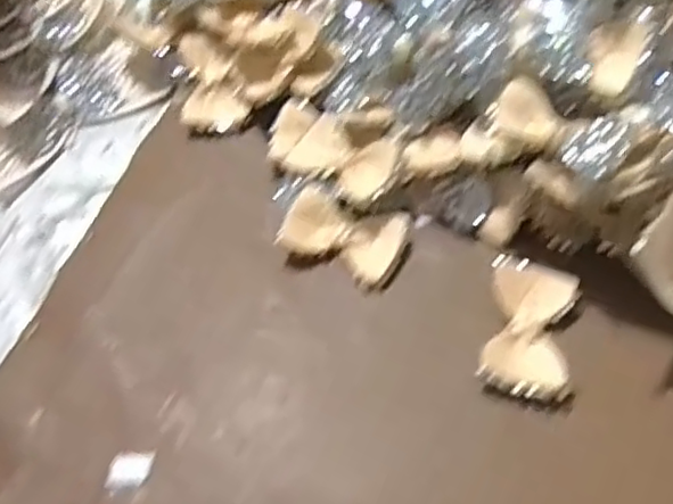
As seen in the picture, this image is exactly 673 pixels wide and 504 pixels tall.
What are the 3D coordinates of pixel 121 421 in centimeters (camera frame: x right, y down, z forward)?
(-13.2, 10.4, 44.4)

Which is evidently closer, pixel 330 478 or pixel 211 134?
pixel 330 478

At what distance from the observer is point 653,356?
44.3 cm

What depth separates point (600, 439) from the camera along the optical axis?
0.415 meters

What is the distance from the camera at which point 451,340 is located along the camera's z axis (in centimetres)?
46.4

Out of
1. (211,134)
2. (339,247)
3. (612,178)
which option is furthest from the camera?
(211,134)

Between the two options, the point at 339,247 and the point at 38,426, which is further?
the point at 339,247

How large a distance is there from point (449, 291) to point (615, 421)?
129mm

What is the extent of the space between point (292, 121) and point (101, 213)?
0.160m

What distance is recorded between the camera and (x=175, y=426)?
44.3 cm

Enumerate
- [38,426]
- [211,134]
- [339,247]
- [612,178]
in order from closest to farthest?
[612,178] → [38,426] → [339,247] → [211,134]

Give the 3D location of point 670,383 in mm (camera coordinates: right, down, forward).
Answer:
(201, 79, 431)

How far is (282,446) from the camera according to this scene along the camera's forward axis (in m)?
0.435

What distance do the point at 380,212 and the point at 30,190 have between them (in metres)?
0.274

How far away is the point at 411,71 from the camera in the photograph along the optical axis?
0.498 meters

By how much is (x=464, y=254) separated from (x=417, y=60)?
0.453ft

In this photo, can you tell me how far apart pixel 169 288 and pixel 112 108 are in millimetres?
194

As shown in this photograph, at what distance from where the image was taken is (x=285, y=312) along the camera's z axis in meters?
0.491

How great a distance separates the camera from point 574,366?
0.444 m

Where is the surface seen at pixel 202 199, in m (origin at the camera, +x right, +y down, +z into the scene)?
(-0.102, -0.040, 0.548)

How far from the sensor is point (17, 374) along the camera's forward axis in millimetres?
468

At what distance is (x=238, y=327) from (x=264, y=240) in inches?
2.88
